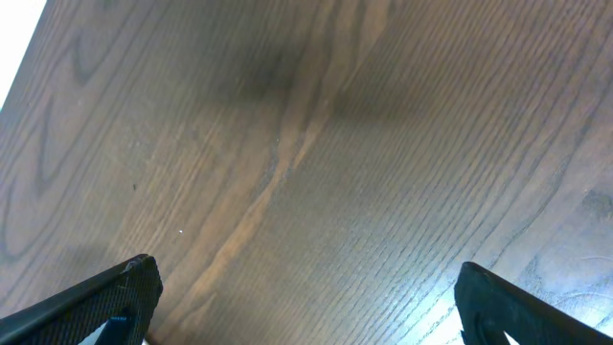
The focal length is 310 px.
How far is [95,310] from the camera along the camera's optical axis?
7.0 centimetres

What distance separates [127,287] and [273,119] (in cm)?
20.9

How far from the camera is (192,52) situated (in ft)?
0.988

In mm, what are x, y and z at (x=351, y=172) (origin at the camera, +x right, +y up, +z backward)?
(39, -1, -255)

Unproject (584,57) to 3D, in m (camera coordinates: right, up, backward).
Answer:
(0.187, 0.076, -0.206)

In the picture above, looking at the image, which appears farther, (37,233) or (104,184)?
(37,233)

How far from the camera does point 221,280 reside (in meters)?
0.295

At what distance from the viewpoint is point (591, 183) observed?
0.207 m

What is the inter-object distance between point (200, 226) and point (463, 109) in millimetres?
250

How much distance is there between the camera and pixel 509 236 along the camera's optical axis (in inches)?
8.73

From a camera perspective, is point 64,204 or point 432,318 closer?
point 432,318

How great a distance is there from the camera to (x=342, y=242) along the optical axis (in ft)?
0.849

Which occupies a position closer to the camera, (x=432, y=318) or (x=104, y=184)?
(x=432, y=318)

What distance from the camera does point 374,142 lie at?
0.249 m

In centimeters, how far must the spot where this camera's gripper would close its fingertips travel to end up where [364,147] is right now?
17.3

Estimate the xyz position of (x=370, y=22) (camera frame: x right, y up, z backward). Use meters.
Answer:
(0.053, 0.119, -0.247)

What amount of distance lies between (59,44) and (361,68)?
354 millimetres

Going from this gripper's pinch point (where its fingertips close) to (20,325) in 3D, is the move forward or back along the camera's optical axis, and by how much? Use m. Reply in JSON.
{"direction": "back", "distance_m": 0.036}

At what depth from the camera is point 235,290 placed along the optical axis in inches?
11.45

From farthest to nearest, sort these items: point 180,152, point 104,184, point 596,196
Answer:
1. point 104,184
2. point 180,152
3. point 596,196

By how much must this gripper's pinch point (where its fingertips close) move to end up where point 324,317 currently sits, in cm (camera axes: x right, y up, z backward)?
(1.8, -9.0, -17.0)

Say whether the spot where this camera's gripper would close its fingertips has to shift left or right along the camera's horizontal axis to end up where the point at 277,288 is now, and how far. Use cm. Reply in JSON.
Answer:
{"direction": "left", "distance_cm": 2.3}

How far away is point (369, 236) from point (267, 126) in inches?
5.06

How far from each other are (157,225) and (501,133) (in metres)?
0.318

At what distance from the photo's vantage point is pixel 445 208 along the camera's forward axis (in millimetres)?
234

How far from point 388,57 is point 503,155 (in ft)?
0.368

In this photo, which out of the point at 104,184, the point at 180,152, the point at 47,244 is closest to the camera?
the point at 180,152
